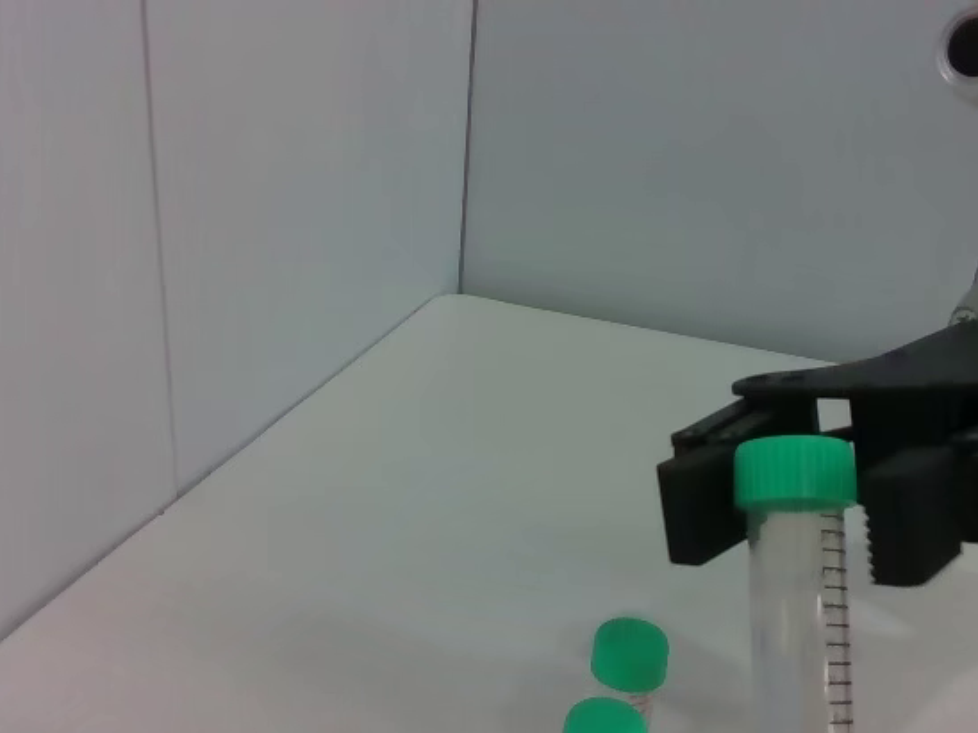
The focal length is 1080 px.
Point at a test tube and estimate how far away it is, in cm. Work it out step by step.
Position in the image: (630, 646)
Edge pixels: (593, 651), (665, 677)
Size in pixels = sqrt((665 - 593)^2 + (677 - 651)^2) = 77 px
True size: about 2.1 cm
Distance from the camera = focal length * true size / size in pixels = 1080 * 2.1 / 77 = 29.5 cm
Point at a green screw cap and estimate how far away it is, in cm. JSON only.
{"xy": [607, 732], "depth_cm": 26.4}
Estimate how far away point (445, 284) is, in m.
0.851
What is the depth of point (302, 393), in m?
0.664
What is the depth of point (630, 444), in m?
0.661
